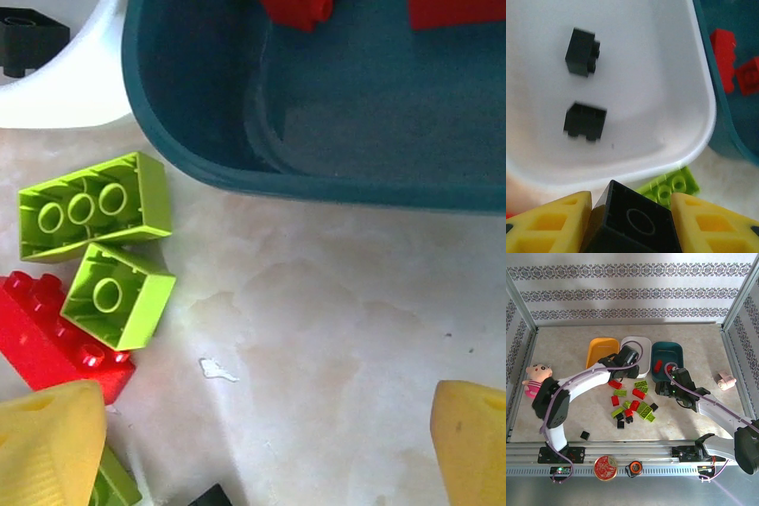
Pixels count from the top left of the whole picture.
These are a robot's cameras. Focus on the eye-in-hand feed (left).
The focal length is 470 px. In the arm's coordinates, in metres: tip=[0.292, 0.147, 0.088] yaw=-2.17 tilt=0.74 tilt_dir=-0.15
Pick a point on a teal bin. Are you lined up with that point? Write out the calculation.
Teal bin: at (361, 117)
Going straight down, the gripper lands at: (349, 370)
Offset right in the image ≈ 0.009 m
Offset up in the image ≈ 0.091 m
Image right, in the arm's axes = (cos(yaw), sin(yaw)) = (cos(-2.17), sin(-2.17)) = (-0.564, -0.826)
Image up, in the arm's axes = (-sin(yaw), cos(yaw)) = (0.826, -0.564)
Move = offset right · image right + offset up · image up = 0.009 · (-0.564, -0.826) + 0.091 · (0.826, -0.564) = (0.070, -0.059) m
Goal = tip + move = (0.292, 0.147) + (0.070, -0.059) = (0.362, 0.088) m
Distance to move = √(0.070² + (-0.059)²) = 0.092 m
Lined up (within 0.02 m)? 0.092 ≥ 0.02, so no
